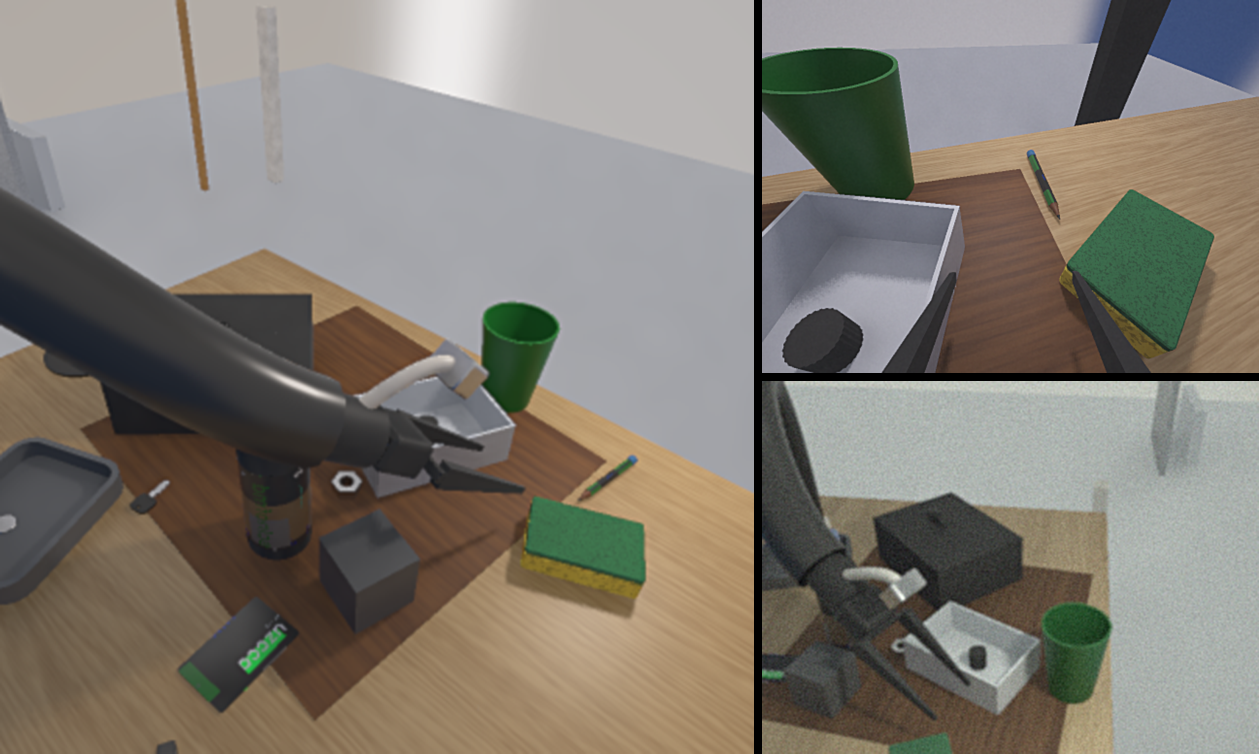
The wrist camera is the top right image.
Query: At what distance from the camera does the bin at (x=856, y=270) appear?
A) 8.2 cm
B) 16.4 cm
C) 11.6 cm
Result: B)
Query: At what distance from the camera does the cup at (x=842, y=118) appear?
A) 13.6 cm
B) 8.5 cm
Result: A)
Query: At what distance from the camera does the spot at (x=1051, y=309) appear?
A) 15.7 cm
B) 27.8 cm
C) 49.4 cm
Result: A)
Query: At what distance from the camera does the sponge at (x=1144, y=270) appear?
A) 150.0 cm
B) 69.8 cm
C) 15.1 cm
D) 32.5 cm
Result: C)
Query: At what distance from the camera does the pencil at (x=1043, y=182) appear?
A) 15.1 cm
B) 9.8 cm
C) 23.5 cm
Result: C)
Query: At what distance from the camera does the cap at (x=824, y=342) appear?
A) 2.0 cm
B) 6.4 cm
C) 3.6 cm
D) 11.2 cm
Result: D)
